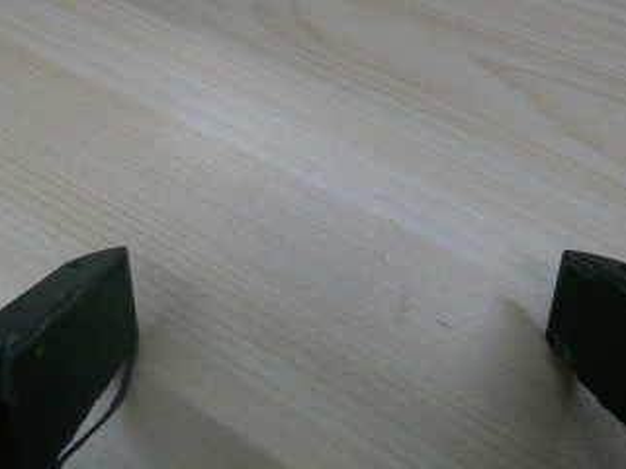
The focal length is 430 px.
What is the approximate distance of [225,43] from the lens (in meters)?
0.14

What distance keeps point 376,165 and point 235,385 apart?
68 mm

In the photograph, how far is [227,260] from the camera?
105 mm

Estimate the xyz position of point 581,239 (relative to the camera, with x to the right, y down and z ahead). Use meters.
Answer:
(0.069, 0.001, 0.110)

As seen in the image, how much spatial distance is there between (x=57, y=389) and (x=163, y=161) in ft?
0.24

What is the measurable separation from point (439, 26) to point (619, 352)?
11.9 centimetres

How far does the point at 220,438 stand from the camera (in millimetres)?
87

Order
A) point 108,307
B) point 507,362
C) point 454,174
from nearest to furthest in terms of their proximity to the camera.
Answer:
1. point 108,307
2. point 507,362
3. point 454,174

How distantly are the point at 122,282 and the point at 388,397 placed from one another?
0.194 feet

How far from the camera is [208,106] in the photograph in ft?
0.42

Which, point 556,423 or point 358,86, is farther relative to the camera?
point 358,86

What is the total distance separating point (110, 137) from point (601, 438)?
5.57 inches

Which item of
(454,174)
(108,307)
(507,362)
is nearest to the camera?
(108,307)

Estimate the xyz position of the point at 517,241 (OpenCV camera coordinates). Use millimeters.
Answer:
(52, 2, 109)

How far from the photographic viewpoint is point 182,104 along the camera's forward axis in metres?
0.13

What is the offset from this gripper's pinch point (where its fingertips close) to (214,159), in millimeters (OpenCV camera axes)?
(-34, -28, 6)

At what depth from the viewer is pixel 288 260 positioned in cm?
10.5

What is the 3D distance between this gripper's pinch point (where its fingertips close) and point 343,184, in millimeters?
20

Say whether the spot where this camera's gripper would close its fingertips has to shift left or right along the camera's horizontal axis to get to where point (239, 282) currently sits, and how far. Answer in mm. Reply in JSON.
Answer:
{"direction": "left", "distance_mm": 24}

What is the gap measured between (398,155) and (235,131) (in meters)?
0.05

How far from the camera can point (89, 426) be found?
87 mm

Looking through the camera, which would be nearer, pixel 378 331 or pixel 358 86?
pixel 378 331

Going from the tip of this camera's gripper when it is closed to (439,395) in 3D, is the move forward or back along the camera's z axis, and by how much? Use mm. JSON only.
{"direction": "back", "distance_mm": 21}

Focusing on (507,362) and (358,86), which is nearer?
(507,362)

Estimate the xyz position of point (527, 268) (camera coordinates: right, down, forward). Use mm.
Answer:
(53, 8, 106)

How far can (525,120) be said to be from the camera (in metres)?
0.13

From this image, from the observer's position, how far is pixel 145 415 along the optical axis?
0.09 m
